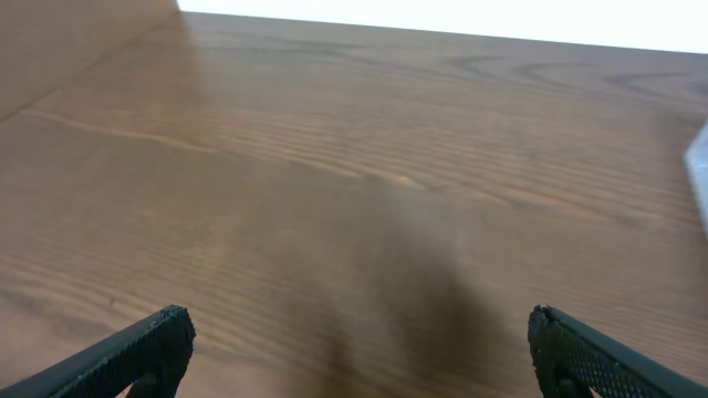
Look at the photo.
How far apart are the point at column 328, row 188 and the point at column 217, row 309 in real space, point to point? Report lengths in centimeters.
I get 14.1 centimeters.

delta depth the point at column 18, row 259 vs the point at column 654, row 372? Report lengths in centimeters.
By about 23.8 centimeters.

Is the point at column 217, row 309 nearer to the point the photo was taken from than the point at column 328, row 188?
yes

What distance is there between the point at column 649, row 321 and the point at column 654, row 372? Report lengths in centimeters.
I'd say 24.2 centimeters.

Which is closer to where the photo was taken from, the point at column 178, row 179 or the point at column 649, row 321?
Should be the point at column 649, row 321.

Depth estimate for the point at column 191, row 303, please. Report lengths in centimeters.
That's 26.5 centimeters.

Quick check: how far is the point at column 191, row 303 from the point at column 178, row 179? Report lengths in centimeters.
Somewhere around 14.3 centimeters.

